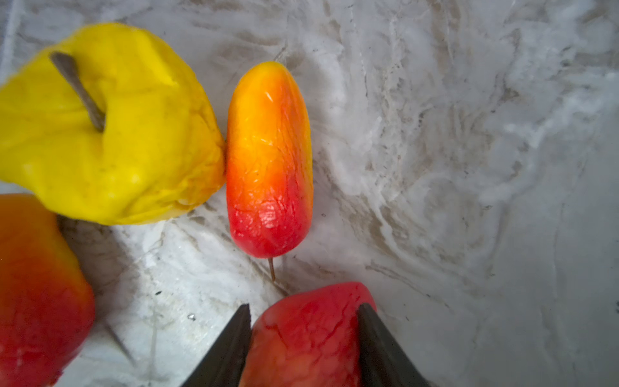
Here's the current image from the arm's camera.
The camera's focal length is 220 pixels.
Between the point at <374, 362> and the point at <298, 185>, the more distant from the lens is the point at <298, 185>.
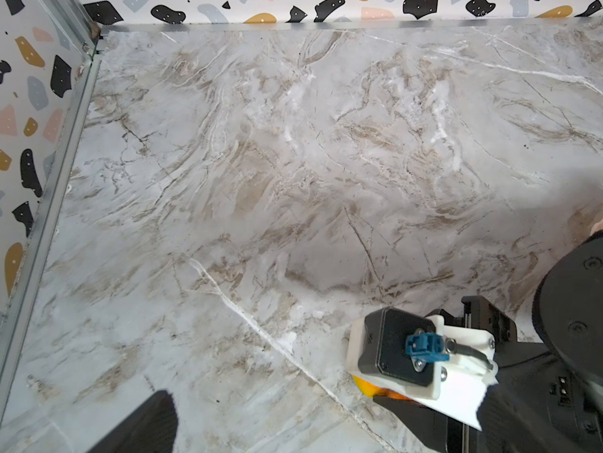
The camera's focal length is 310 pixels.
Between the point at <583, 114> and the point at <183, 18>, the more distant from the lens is the point at <183, 18>.
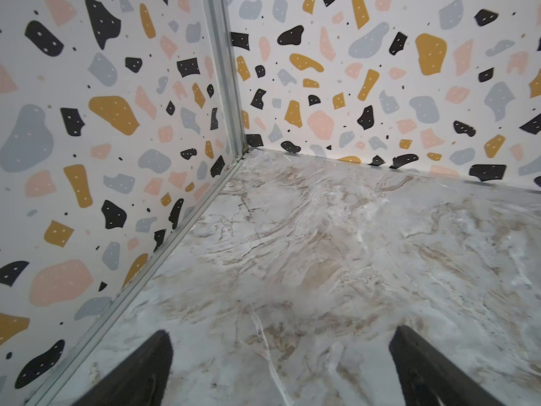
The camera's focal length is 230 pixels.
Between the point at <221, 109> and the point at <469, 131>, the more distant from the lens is the point at <221, 109>.
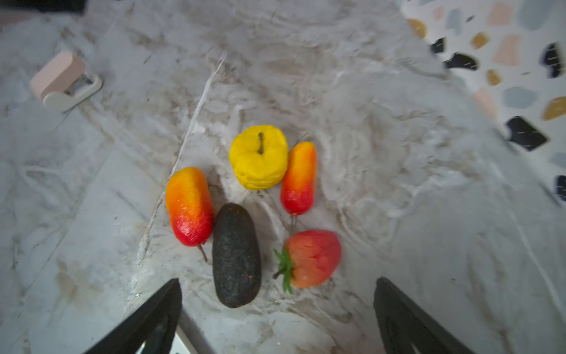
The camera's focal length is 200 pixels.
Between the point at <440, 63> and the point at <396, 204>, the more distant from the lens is the point at <440, 63>.
